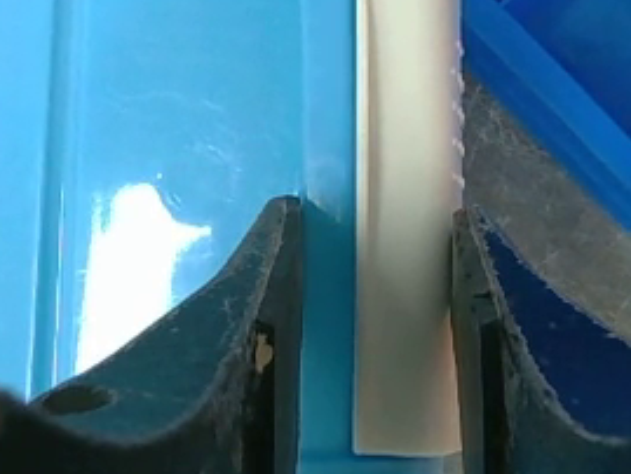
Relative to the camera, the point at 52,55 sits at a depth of 16.7 cm.
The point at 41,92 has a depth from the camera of 16.7 cm.
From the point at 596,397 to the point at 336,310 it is 7.4 cm.
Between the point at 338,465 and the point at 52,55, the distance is 8.7 cm.
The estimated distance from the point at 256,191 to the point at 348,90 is 2.6 cm.
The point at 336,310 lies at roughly 14.6 cm from the camera.
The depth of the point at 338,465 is 14.6 cm.
